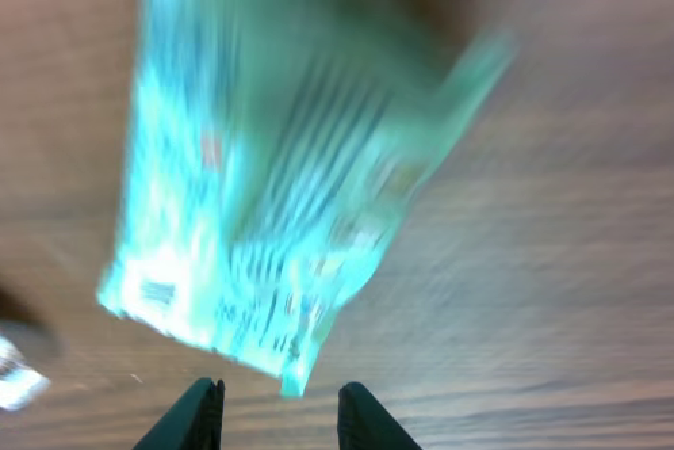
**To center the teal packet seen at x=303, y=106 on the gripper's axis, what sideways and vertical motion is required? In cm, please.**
It's 0.4 cm right and 5.9 cm up in the gripper's frame.

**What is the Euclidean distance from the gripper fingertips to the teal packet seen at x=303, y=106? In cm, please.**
About 6.4 cm straight-line.

